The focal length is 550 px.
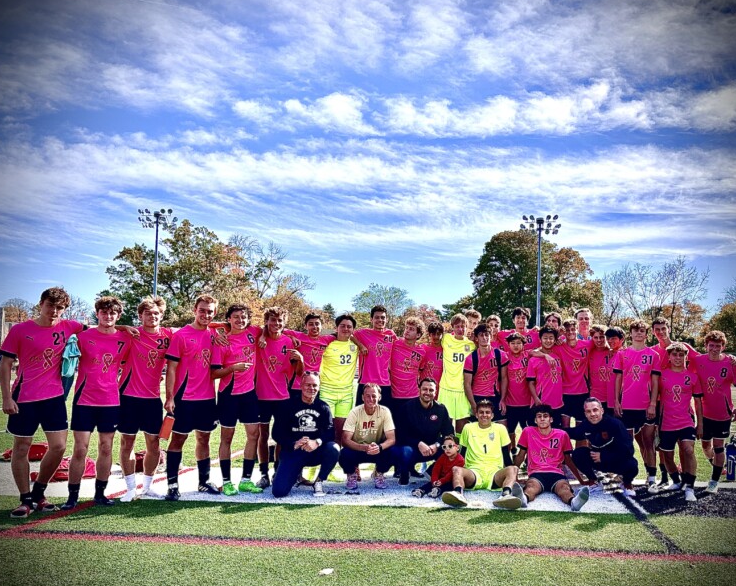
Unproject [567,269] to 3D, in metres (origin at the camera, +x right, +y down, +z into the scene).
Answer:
(16.36, -1.91, 44.95)

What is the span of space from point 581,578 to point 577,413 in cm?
388

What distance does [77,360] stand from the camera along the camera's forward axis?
242 inches

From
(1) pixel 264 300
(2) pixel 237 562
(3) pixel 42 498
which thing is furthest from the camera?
(1) pixel 264 300

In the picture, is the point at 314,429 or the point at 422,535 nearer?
the point at 422,535

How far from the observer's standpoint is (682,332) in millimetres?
40185

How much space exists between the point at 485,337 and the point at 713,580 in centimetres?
403

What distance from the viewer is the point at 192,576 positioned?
13.6 ft

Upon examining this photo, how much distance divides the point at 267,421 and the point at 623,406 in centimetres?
474

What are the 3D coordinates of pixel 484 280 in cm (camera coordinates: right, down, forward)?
(936, -99, 4406)

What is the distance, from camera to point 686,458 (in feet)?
22.4

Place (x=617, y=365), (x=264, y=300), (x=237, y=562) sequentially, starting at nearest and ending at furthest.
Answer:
(x=237, y=562) → (x=617, y=365) → (x=264, y=300)

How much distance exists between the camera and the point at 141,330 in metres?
6.45

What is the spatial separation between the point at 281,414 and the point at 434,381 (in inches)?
86.1

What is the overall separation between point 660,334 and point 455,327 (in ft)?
9.38

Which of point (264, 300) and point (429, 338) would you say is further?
point (264, 300)

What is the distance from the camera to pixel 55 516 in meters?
5.57

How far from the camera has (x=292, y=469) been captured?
262 inches

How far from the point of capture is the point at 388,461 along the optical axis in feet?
23.3

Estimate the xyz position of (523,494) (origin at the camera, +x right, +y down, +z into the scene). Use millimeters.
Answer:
(1718, 2229, 6047)

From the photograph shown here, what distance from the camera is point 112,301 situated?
243 inches

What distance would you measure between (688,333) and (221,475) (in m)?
44.1

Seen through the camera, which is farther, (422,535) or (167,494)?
(167,494)
